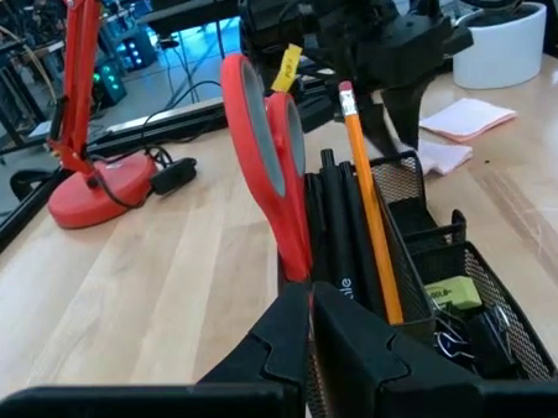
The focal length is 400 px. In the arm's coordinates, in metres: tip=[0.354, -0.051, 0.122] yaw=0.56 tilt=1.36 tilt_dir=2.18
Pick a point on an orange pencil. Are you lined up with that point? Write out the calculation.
Orange pencil: pixel (363, 184)
Going straight down, the gripper lands: below the image
Error right in the image ~ 0.032 m
Error up in the image ~ 0.094 m
Image right, in the arm's axes = (cos(yaw), sin(yaw)) = (cos(0.56), sin(0.56)) = (0.847, 0.531)
Image up, in the arm's axes = (-sin(yaw), cos(yaw)) = (-0.531, 0.847)
Move = error right * image right + error up * image up = 0.032 * (0.847, 0.531) + 0.094 * (-0.531, 0.847) = (-0.023, 0.097) m
Goal = tip + move = (0.354, -0.051) + (-0.023, 0.097) = (0.331, 0.046) m
Length of the move = sqrt((-0.023)**2 + 0.097**2) = 0.100 m
Lined up (within 0.02 m)? 0.100 >= 0.02, so no
